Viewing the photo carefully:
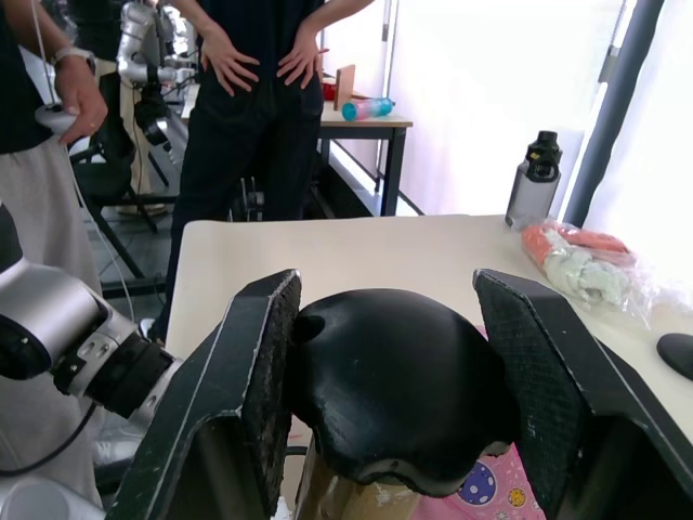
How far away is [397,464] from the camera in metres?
0.063

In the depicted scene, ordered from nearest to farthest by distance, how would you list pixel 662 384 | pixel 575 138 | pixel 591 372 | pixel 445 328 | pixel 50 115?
pixel 591 372 → pixel 445 328 → pixel 662 384 → pixel 50 115 → pixel 575 138

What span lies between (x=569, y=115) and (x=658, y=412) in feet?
3.833

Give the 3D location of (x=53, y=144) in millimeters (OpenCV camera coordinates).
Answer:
(-519, -199, 756)

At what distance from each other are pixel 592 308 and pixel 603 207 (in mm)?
434

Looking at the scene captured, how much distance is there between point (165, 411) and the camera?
5.9cm

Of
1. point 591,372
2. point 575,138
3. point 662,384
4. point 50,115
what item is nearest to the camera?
point 591,372

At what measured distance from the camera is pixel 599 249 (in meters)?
0.719

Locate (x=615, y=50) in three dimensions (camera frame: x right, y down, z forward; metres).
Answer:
(0.587, -0.444, 0.908)

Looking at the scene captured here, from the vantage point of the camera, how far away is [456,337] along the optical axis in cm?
8.0

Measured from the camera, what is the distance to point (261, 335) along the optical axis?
69 millimetres

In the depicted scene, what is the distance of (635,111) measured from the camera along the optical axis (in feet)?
2.901

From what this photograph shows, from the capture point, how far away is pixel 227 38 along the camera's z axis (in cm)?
115.0

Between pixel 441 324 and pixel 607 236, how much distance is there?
2.663ft

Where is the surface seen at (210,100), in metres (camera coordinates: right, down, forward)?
(-0.399, -0.466, 1.270)

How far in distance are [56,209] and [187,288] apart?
0.337 m

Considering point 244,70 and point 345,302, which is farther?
point 244,70

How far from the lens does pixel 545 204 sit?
851 mm

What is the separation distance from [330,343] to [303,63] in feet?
4.314

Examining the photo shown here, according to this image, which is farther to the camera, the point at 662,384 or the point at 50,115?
the point at 50,115

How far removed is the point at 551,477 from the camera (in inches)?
2.53

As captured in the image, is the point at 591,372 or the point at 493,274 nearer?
the point at 591,372

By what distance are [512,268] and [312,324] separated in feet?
2.435
